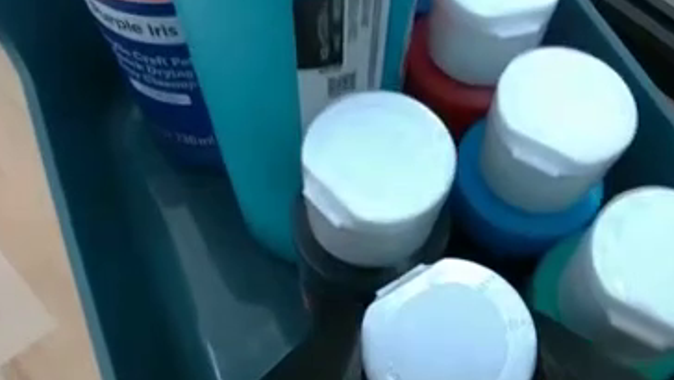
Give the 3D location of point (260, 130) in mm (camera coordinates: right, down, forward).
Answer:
(-17, -13, 136)

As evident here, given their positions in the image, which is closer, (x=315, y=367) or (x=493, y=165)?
(x=315, y=367)

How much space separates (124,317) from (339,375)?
100mm

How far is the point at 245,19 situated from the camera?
0.351ft

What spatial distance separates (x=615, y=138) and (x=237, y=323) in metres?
0.13

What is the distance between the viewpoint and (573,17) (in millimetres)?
155

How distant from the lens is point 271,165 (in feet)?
0.48

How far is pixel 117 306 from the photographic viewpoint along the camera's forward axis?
6.21 inches

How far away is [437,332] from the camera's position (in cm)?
8.3

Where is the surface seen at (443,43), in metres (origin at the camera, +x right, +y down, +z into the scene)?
(0.023, -0.032, 0.132)

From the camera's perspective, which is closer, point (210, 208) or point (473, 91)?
point (473, 91)

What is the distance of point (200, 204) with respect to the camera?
0.695 ft

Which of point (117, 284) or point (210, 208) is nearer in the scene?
point (117, 284)

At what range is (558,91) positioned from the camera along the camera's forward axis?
0.368 ft

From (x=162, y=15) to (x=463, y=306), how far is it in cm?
10.8

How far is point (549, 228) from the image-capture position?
122 millimetres

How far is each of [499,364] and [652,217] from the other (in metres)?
0.04

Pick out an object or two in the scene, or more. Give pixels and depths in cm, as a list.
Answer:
- white-capped paint bottle (445, 340): 8.2 cm
- blue tray (80, 264): 14.9 cm
